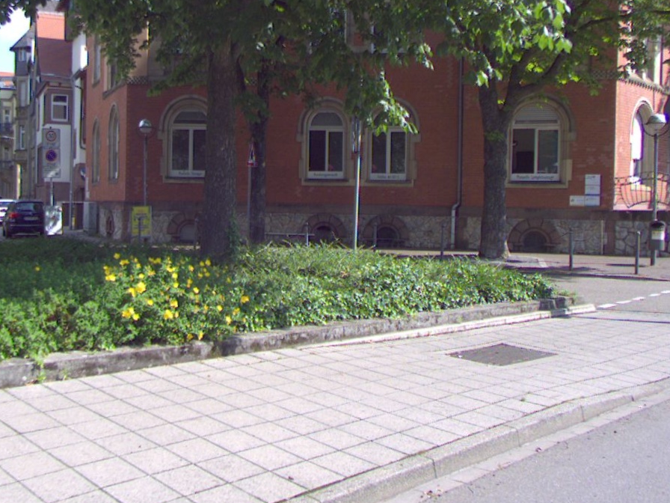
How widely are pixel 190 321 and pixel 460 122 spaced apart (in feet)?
63.2

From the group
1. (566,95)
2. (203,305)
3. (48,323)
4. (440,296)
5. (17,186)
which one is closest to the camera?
(48,323)

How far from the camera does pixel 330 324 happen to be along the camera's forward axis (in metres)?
7.85

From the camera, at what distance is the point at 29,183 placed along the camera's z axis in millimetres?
55937

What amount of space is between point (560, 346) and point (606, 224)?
15.8 meters

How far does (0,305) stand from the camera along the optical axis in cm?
541

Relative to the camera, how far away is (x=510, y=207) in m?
24.1

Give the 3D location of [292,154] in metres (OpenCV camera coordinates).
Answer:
(-1.45, -3.08, 24.53)

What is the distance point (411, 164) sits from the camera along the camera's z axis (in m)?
24.7

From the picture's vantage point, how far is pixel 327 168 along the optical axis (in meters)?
24.9

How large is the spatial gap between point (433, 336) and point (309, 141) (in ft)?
54.9

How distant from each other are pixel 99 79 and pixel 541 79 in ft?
56.8

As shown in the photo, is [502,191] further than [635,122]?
No

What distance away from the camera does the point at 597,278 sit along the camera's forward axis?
17.0 meters

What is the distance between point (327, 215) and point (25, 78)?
138 feet

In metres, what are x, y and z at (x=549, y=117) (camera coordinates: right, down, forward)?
(6.48, -4.01, 24.16)

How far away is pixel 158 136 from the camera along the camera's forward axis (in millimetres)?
23789

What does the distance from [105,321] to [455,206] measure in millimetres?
19432

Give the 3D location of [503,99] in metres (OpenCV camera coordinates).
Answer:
(4.66, -4.16, 21.95)

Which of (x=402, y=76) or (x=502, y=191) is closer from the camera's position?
(x=502, y=191)

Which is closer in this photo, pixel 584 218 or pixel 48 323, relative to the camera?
pixel 48 323

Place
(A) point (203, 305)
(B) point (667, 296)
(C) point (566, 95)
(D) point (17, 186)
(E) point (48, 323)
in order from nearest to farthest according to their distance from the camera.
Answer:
(E) point (48, 323) < (A) point (203, 305) < (B) point (667, 296) < (C) point (566, 95) < (D) point (17, 186)

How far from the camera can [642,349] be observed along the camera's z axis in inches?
357
